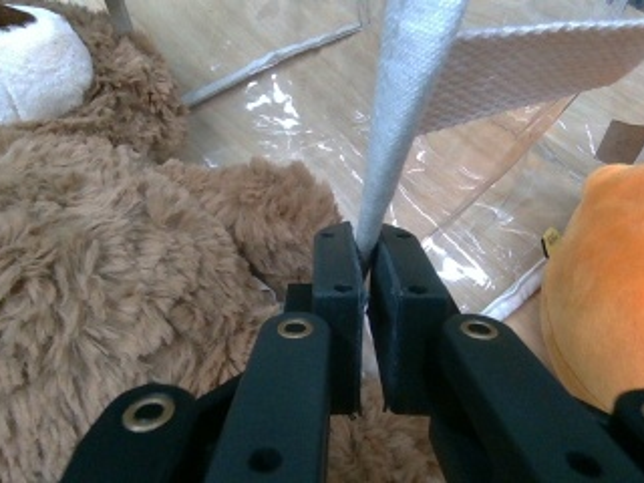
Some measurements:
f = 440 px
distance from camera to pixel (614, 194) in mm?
about 185mm
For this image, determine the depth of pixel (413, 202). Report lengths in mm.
about 266mm
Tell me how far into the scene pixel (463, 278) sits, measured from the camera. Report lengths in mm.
about 235mm
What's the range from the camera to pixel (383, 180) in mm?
about 87mm
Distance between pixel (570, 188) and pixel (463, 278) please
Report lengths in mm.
about 100mm
